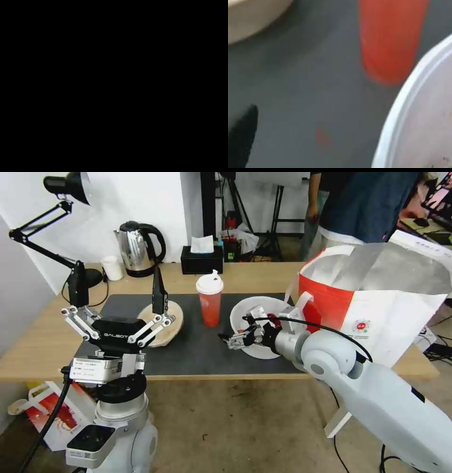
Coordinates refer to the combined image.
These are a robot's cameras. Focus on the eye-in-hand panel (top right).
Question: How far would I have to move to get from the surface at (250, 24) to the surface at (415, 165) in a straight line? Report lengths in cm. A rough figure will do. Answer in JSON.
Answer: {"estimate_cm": 21}

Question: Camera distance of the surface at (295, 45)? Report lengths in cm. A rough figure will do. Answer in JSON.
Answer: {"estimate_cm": 32}

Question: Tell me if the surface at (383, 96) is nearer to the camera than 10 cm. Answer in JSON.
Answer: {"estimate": false}

